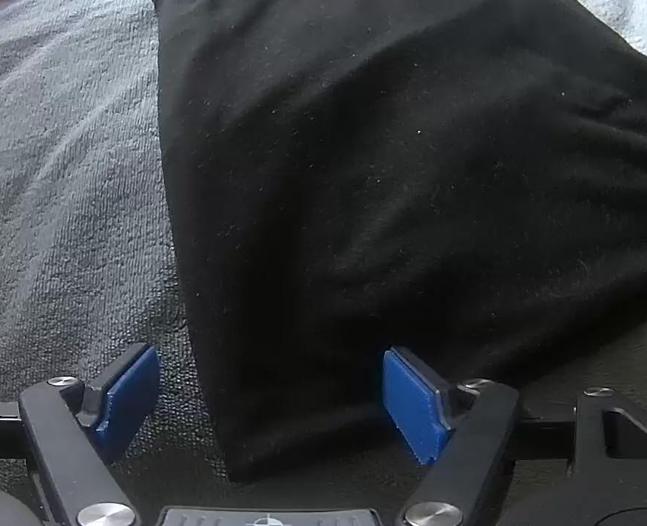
How far is pixel (x=127, y=14) from me, looking through this camera? Give it in mm. Just the number. 301
the depth at pixel (x=231, y=399)? Give it in mm. Just the number. 157
Depth-wise, which is further back, pixel (x=586, y=241) or pixel (x=497, y=119)? pixel (x=497, y=119)
How far off is pixel (x=534, y=33) from whoever took this picture? Give it in mm. Just the number. 236
Need depth of pixel (x=298, y=243) from the camera. Give it in mm. Just the number. 183
Could you check if pixel (x=517, y=252) is closer to the camera than 90mm? Write 1 for yes and 0 for no. 0
Estimate, in the real 3D scene, the distance from pixel (x=534, y=33) to pixel (x=497, y=119). Give it in mm. Just the number. 72
Measure how far pixel (x=127, y=14) and pixel (x=586, y=241) are from each other. Give it in mm. Just the number. 283
